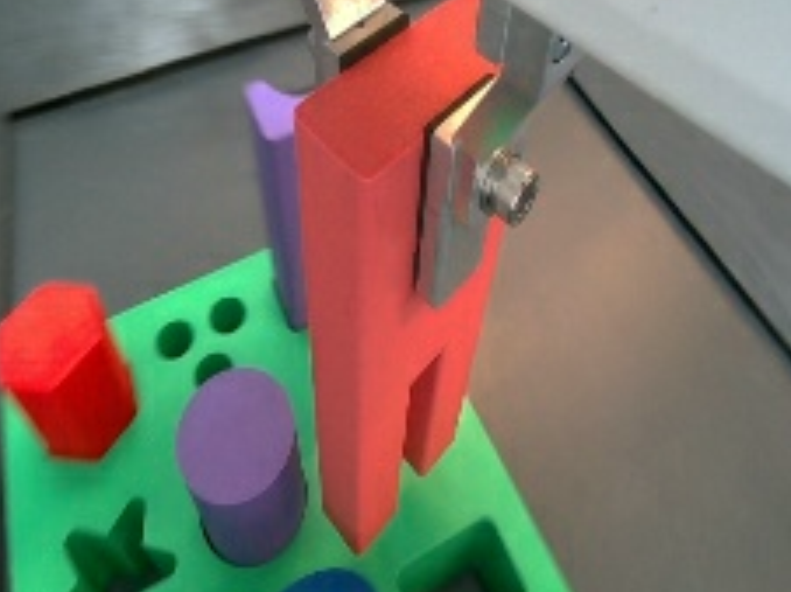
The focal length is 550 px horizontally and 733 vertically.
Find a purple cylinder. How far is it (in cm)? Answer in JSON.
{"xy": [236, 443], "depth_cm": 22.7}
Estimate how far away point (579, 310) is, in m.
0.388
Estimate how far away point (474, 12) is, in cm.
14.5
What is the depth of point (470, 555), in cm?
29.1
